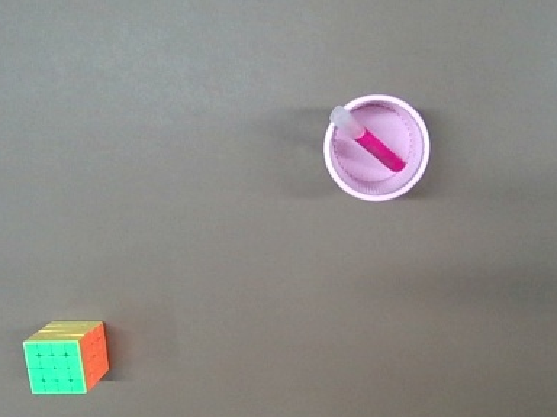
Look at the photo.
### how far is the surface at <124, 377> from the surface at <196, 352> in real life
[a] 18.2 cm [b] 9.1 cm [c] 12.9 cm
[b] 9.1 cm

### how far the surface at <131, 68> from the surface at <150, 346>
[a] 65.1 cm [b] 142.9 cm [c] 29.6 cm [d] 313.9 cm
[c] 29.6 cm

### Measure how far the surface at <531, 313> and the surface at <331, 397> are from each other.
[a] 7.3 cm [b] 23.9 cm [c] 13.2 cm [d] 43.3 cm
[b] 23.9 cm

